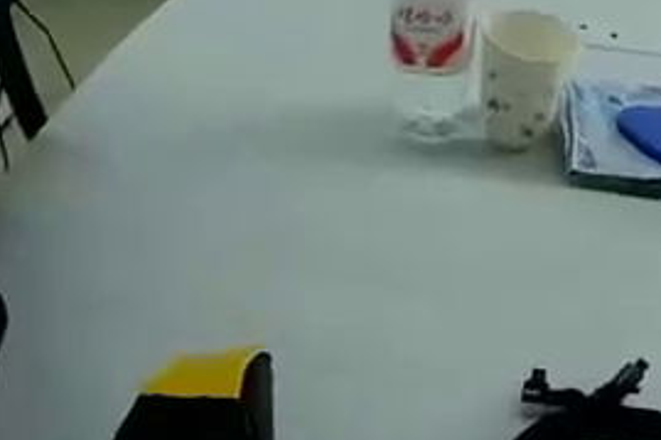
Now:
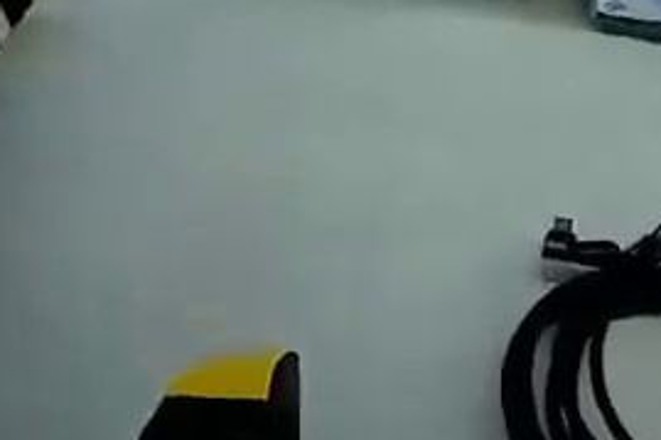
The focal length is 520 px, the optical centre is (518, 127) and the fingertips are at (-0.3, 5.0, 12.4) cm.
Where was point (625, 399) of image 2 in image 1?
out of view
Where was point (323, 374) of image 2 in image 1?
out of view
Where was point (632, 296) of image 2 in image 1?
[597, 428]
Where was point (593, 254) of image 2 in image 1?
[562, 399]
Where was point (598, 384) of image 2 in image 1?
out of view
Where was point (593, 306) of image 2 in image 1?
[563, 437]
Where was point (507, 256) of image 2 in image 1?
[490, 398]
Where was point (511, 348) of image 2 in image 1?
out of view
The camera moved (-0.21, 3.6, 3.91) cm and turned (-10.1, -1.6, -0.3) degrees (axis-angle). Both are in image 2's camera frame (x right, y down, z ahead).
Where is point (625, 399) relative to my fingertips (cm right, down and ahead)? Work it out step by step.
Match in image 1: out of view, so can't triangulate
Depth ≈ 15.9 cm
Right of the camera ≈ 3.7 cm
Down from the camera ≈ 9.4 cm
From the fingertips = (right, down, depth) − fingertips = (3.7, 9.4, 15.9) − (-0.3, 5.0, 12.4) = (4.0, 4.4, 3.5) cm
Would closing now pinch that exact spot? no
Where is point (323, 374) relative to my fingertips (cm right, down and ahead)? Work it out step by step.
Match in image 1: out of view, so can't triangulate
Depth ≈ 15.3 cm
Right of the camera ≈ -6.6 cm
Down from the camera ≈ 8.4 cm
From the fingertips = (right, down, depth) − fingertips = (-6.6, 8.4, 15.3) − (-0.3, 5.0, 12.4) = (-6.3, 3.4, 2.9) cm
Would closing now pinch that exact spot? no
